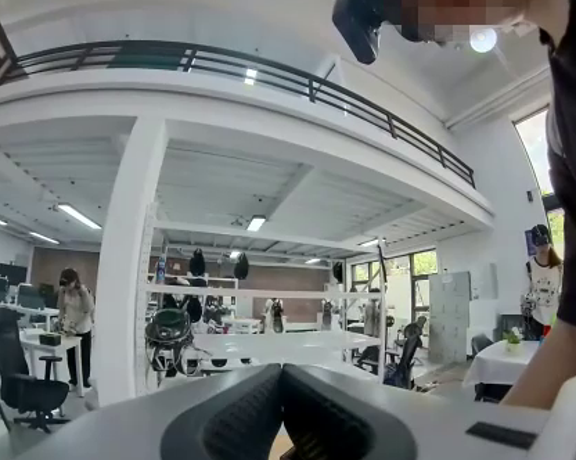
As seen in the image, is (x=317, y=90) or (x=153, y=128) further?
(x=317, y=90)

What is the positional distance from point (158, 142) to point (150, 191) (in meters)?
0.370

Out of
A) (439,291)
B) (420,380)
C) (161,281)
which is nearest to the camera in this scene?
(161,281)

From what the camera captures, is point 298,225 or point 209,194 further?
point 298,225

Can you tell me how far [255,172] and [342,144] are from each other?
1106 millimetres

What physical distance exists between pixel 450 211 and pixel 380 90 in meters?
2.397

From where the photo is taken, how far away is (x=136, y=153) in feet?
4.021

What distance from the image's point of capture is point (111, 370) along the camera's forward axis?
2.698 ft

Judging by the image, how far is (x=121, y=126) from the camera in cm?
134.3

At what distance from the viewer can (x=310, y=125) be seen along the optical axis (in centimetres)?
185.7

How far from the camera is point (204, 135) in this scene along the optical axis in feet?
5.196

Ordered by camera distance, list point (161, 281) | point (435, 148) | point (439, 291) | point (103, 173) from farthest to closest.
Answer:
point (439, 291)
point (435, 148)
point (103, 173)
point (161, 281)

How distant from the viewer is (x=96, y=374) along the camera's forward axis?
0.774 meters

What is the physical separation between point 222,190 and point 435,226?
14.667 ft

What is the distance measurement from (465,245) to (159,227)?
17.138ft

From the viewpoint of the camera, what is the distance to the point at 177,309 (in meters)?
1.373

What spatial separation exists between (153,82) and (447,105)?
5533mm

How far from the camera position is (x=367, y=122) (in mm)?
2589

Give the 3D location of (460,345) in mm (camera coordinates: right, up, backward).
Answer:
(3348, -2083, -3003)

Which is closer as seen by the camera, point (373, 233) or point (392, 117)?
point (392, 117)

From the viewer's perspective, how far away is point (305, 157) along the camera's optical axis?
6.278 feet

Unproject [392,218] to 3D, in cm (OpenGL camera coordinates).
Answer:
(185.5, 24.0, -356.2)

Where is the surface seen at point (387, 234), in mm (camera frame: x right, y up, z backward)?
(2396, -78, -4860)
